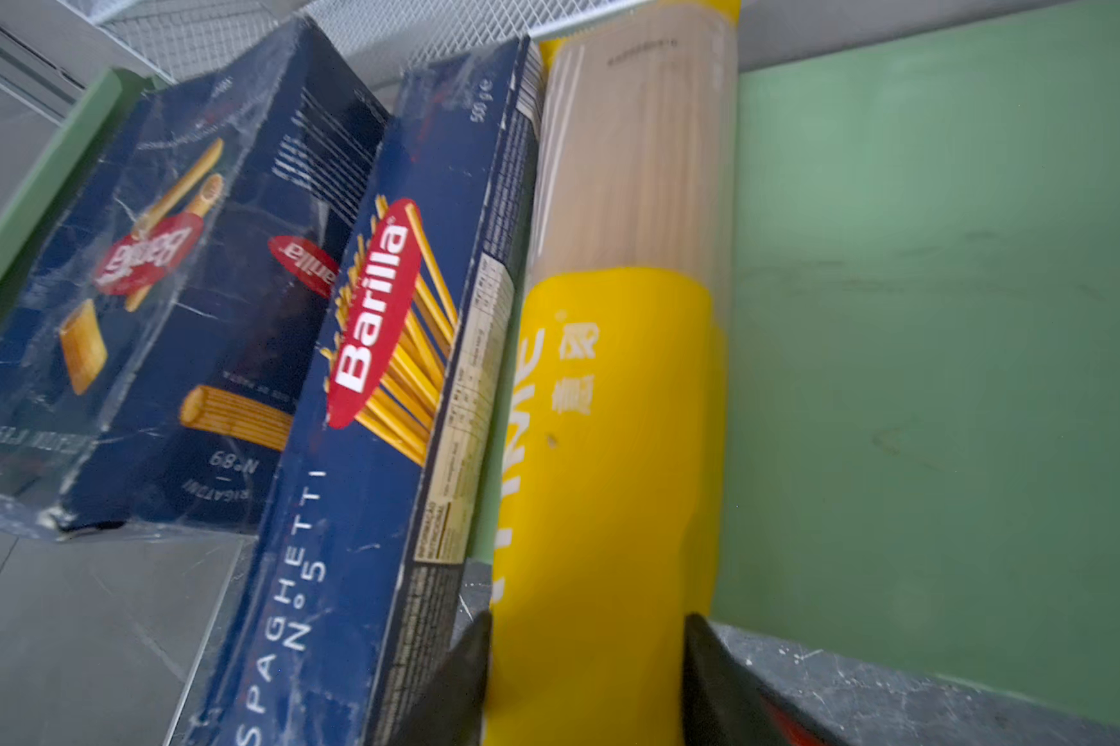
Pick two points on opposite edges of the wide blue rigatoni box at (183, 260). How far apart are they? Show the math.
True size ≈ 20.0 cm
Edges: (99, 529), (250, 50)
Size in pixels = √((250 - 99)² + (529 - 50)²) = 502 px
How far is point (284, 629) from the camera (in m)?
0.119
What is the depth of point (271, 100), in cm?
16.9
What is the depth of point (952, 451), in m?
0.112
